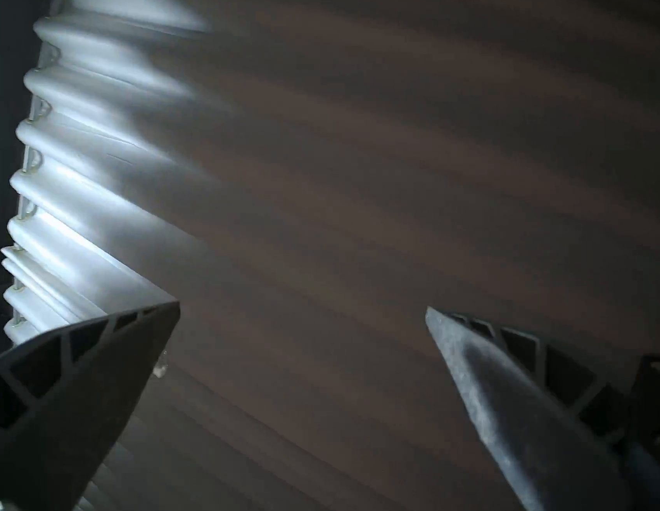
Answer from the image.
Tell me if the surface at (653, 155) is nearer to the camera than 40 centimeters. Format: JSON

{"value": false}

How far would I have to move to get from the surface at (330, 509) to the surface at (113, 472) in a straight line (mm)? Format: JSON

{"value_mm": 1067}

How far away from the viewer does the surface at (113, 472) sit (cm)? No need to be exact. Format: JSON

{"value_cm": 159}

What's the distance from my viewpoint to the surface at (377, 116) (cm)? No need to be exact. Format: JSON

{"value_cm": 88}

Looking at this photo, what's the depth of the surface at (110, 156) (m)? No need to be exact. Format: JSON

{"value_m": 1.25}

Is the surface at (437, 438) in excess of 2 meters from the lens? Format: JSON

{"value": false}

